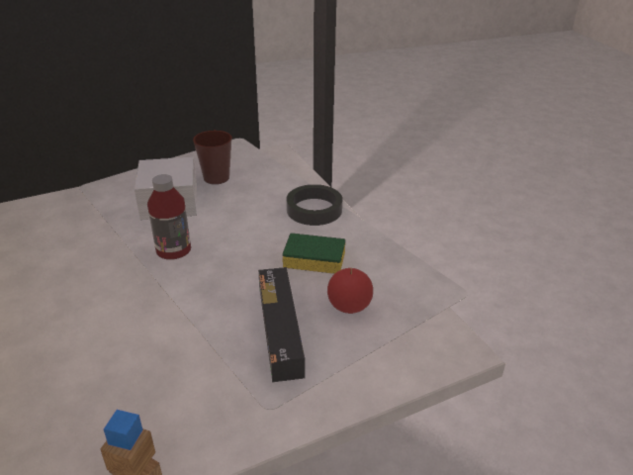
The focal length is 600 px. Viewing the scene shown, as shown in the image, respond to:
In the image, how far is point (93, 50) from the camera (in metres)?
1.216

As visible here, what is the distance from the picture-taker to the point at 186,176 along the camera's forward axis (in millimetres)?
1045

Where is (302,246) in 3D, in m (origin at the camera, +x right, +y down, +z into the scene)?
(-0.023, 0.015, 0.936)

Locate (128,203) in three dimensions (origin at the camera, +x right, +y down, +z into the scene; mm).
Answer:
(-345, -62, 1091)

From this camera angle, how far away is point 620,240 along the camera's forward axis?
245.9 cm

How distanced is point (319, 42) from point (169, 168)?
4.041ft

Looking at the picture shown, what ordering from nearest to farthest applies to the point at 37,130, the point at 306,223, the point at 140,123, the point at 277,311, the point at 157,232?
the point at 277,311 < the point at 157,232 < the point at 306,223 < the point at 37,130 < the point at 140,123

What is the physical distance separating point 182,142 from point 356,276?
745 mm

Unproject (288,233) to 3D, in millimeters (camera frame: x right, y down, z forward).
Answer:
(-48, -8, 1017)

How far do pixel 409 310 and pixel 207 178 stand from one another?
49.7cm

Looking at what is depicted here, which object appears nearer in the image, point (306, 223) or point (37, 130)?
point (306, 223)

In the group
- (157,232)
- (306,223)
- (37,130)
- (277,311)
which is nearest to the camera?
(277,311)

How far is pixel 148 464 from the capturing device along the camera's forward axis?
629 mm

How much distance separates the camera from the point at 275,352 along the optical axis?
2.426 feet

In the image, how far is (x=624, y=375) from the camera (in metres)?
1.864

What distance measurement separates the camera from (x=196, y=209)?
1.061 metres

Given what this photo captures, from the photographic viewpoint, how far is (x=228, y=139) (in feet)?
3.729

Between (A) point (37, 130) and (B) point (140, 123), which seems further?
(B) point (140, 123)

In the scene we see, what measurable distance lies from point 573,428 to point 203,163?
130.2 centimetres

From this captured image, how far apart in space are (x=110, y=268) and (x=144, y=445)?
39.0 cm

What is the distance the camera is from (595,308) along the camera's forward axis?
2.120m

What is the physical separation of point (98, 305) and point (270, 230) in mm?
306

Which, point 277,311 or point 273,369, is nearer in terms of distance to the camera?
point 273,369
